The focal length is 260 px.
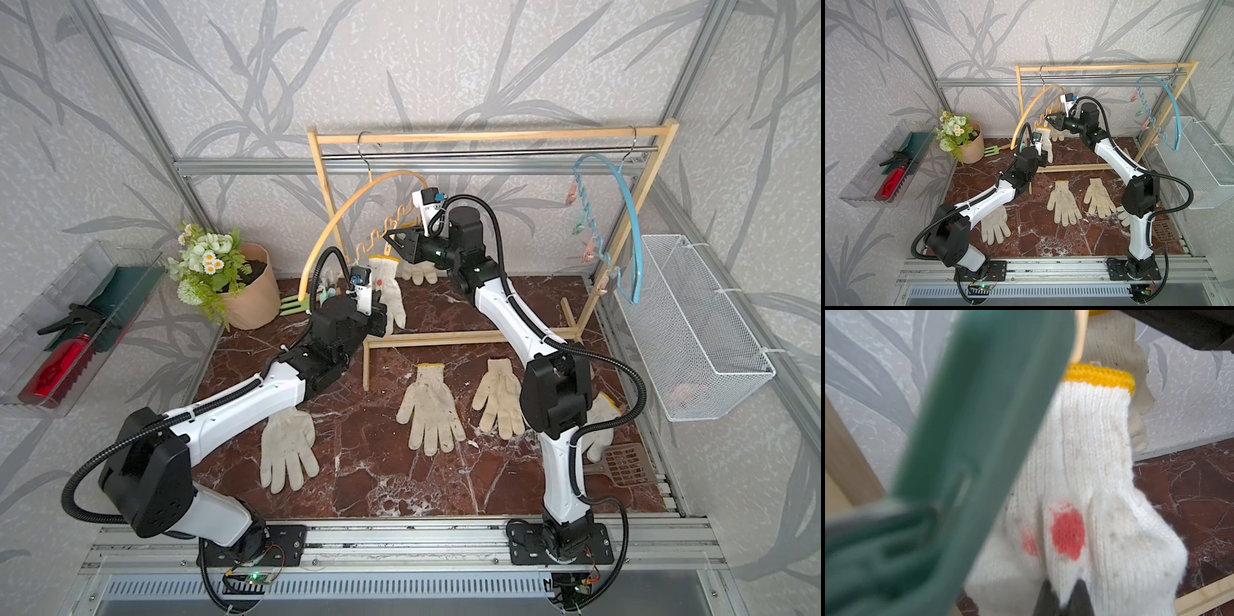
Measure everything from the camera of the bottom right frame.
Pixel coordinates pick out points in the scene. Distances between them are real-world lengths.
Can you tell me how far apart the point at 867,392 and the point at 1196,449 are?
606 mm

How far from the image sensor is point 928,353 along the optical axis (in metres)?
0.38

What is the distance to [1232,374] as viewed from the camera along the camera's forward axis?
490mm

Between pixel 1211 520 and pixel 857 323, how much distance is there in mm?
574

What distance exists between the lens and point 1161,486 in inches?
18.60

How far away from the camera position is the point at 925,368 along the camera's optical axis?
0.39 meters

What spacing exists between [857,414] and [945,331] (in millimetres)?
175

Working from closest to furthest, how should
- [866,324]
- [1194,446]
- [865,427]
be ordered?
[866,324], [865,427], [1194,446]

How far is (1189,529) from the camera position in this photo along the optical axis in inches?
15.86

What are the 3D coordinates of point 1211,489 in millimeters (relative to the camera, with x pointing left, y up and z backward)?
(-337, -47, -451)

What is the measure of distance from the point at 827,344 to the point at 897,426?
127mm

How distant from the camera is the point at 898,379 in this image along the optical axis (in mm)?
396

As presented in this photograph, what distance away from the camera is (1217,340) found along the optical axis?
0.10 meters

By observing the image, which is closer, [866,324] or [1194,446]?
[866,324]

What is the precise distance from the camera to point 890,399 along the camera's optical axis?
1.350 feet

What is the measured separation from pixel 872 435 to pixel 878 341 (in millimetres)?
141

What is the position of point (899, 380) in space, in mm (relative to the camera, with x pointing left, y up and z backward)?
(181, 111, -398)

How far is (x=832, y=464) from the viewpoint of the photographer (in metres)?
0.10

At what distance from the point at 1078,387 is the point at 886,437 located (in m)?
0.43

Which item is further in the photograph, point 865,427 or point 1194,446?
point 1194,446

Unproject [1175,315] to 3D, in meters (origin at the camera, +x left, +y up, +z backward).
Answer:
(-0.063, 0.059, -0.102)

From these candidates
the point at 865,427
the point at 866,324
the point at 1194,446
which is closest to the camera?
the point at 866,324
